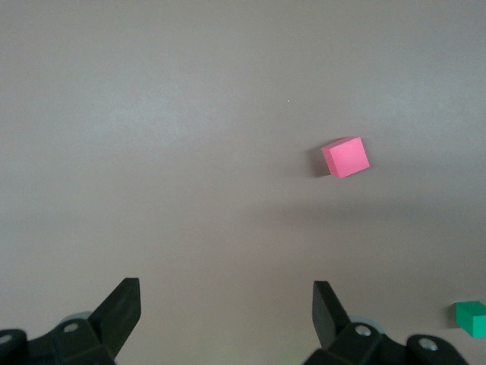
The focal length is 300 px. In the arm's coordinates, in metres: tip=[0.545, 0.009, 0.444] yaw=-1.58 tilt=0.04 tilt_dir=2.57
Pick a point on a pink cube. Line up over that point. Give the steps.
Pink cube: at (345, 155)
Where the gripper would land: (245, 188)
Offset right in the picture ≈ 0.184 m
Offset up in the picture ≈ 0.067 m
Picture right, in the arm's axes = (cos(yaw), sin(yaw)) = (cos(-1.58), sin(-1.58)) = (-0.009, -1.000)
Picture up, in the arm's axes = (-sin(yaw), cos(yaw)) = (1.000, -0.009)
Move = offset right × picture right + offset up × picture up = 0.184 × (-0.009, -1.000) + 0.067 × (1.000, -0.009) = (0.065, -0.185) m
Goal = tip + move = (0.545, 0.009) + (0.065, -0.185) = (0.610, -0.176) m
Length of the move = √(0.065² + (-0.185)²) = 0.196 m
Already lined up (within 0.02 m)? 0.196 ≥ 0.02, so no
